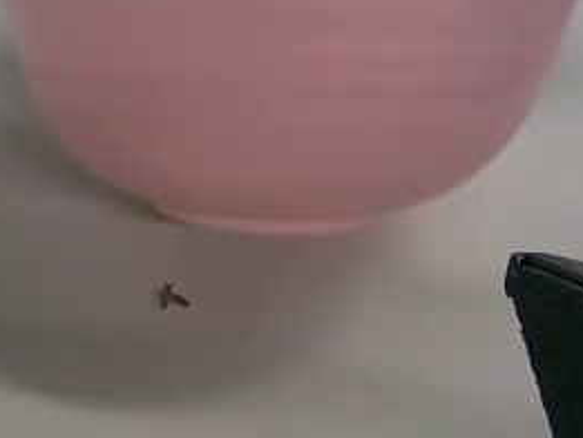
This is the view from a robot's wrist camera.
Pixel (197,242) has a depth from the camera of 0.224 meters.
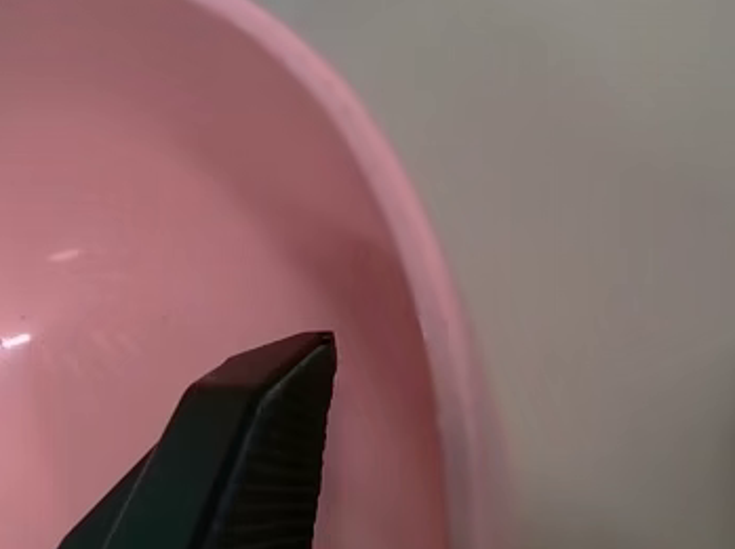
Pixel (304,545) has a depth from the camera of 0.085 meters.
